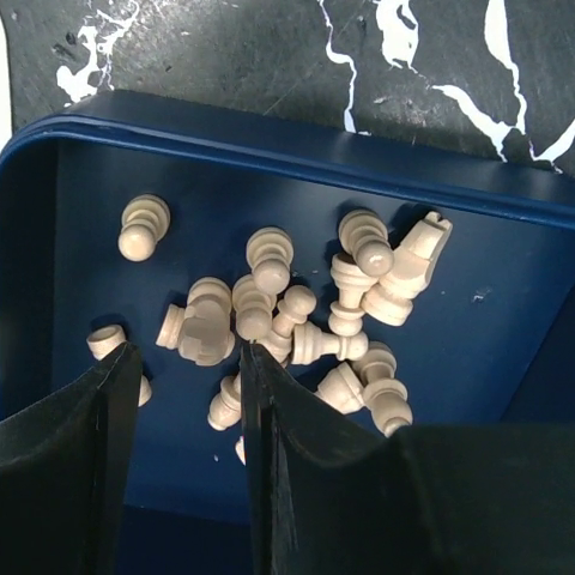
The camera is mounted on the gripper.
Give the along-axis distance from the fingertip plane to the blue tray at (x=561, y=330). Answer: Looks like 0.024 m.
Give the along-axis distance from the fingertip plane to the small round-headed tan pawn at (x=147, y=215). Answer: Looks like 0.044 m.
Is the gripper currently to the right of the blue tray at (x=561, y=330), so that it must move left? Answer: No
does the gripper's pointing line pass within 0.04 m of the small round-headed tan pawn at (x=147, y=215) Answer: Yes
